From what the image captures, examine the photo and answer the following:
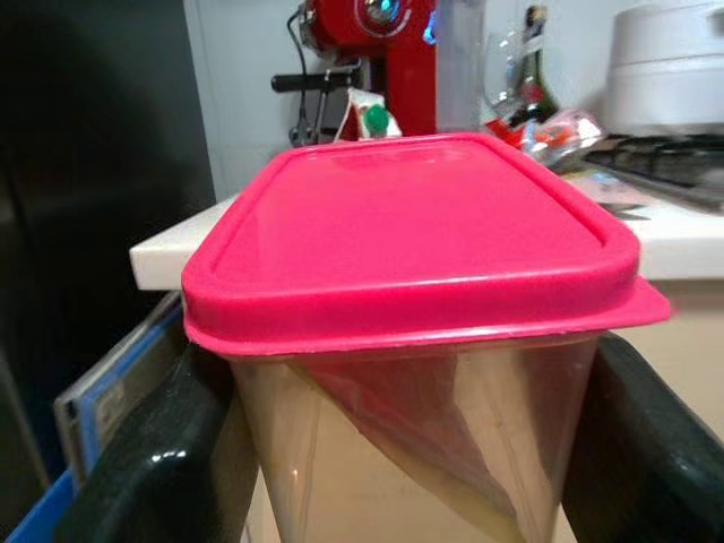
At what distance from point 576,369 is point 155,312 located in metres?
0.459

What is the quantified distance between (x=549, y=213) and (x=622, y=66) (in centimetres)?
72.8

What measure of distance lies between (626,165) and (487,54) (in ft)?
0.887

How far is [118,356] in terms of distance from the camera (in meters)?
0.390

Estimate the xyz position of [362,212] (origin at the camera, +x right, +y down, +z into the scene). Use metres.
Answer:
(-0.001, -0.011, 0.084)

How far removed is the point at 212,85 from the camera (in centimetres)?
88.3

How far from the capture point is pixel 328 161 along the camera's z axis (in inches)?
4.84

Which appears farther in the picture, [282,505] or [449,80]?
[449,80]

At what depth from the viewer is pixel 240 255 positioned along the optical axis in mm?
71

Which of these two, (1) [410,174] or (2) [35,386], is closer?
(1) [410,174]

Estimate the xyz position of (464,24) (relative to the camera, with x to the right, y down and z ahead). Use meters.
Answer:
(0.136, -0.341, 0.631)

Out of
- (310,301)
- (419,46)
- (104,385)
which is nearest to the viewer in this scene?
(310,301)

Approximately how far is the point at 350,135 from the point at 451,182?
45.5cm

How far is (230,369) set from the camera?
7.0 centimetres

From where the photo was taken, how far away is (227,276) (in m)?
0.063

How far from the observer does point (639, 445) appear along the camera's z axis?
2.36 inches

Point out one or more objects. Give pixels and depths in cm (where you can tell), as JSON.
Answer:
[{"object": "clear plastic tub", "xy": [417, 441]}, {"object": "pink-lidded container", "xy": [413, 327], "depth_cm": 5.8}, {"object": "bright pink lid", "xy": [413, 232], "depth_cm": 7.2}]

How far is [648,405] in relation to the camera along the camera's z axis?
6.2cm
